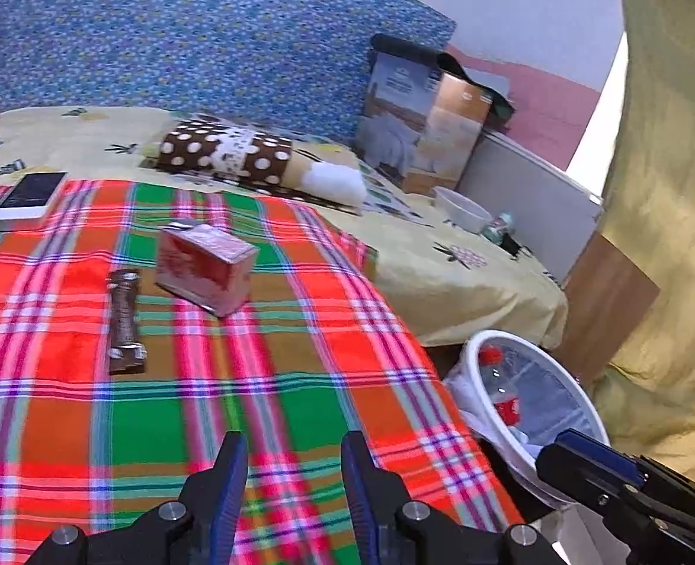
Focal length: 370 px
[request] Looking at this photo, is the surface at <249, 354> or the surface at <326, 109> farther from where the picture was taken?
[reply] The surface at <326, 109>.
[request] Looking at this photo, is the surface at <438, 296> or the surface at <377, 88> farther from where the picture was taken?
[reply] The surface at <377, 88>.
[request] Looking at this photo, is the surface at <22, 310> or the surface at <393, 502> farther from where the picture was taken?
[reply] The surface at <22, 310>.
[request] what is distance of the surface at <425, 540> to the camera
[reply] 0.062 m.
